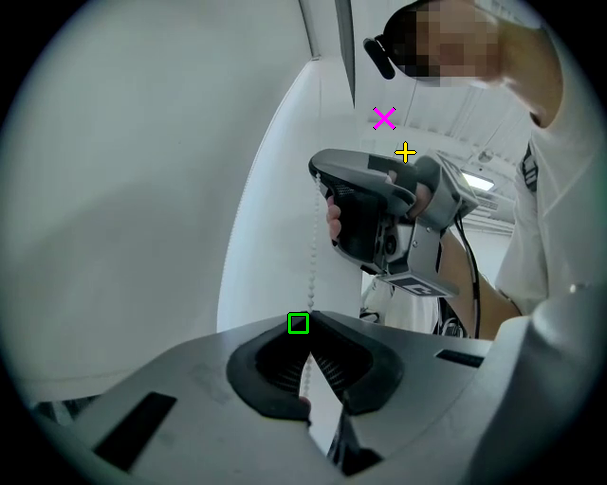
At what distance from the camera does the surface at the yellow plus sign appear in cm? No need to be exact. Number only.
140

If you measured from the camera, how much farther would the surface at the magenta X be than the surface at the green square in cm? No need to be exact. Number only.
100

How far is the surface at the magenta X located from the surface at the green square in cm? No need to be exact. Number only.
184

